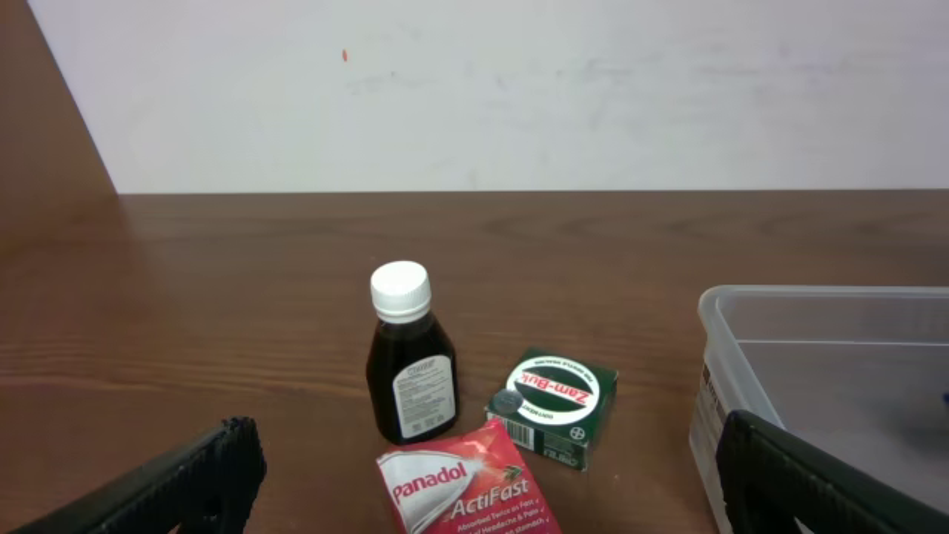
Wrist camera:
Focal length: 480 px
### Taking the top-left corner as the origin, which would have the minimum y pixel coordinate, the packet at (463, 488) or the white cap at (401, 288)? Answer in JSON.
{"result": "the white cap"}

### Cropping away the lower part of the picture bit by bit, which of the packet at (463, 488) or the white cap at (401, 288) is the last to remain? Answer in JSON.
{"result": "the white cap"}

